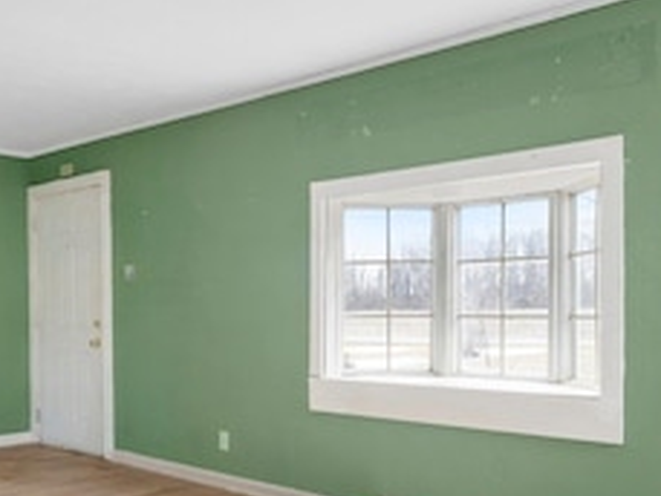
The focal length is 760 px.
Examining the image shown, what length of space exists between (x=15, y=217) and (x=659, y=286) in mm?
5006

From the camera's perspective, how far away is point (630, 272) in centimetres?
361

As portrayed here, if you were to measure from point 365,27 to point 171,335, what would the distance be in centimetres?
259

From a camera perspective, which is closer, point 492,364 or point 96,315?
point 492,364

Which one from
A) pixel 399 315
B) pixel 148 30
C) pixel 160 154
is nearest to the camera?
pixel 148 30

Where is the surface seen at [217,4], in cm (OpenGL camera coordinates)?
(-53, 106, -345)

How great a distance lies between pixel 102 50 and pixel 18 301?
3.19 metres

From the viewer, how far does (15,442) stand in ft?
20.1

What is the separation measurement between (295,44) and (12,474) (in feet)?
11.5

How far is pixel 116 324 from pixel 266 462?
1756 millimetres

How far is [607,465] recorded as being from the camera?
11.8ft

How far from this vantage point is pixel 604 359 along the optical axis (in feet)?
11.9

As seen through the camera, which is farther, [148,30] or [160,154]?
[160,154]

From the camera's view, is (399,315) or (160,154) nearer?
(399,315)

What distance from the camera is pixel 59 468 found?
17.4 feet

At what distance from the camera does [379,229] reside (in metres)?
4.68

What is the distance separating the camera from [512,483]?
151 inches

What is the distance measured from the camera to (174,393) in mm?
5301

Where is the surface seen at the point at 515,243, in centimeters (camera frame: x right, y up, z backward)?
(91, 0, -425)

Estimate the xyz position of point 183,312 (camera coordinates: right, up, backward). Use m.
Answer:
(-1.08, -0.47, -5.31)

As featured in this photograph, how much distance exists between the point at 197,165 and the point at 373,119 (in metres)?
1.44

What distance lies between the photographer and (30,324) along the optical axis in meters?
6.39

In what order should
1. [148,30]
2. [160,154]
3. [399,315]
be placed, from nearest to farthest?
[148,30], [399,315], [160,154]
